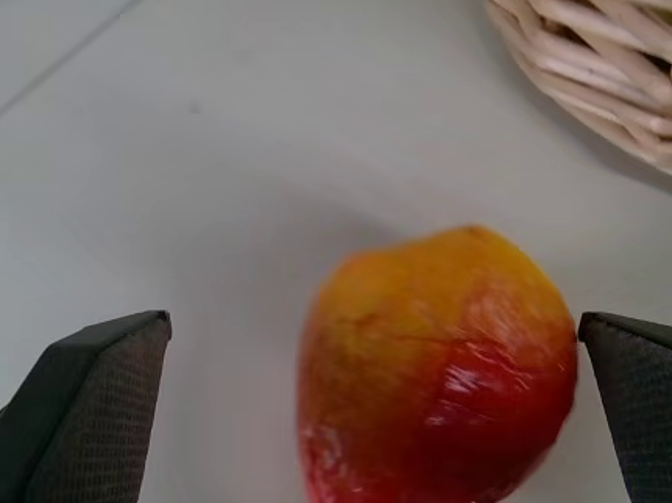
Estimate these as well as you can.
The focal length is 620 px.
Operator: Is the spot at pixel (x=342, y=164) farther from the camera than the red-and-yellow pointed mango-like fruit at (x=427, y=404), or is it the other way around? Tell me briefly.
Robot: the spot at pixel (x=342, y=164)
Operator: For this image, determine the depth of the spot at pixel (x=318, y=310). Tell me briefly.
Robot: Close to 101 millimeters.
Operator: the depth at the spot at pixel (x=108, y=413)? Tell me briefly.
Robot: About 75 millimeters.
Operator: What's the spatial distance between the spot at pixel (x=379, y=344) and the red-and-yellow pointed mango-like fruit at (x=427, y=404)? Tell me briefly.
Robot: Around 11 millimeters, point to point.
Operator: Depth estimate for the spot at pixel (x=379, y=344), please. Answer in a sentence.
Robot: I'd say 91 millimeters.
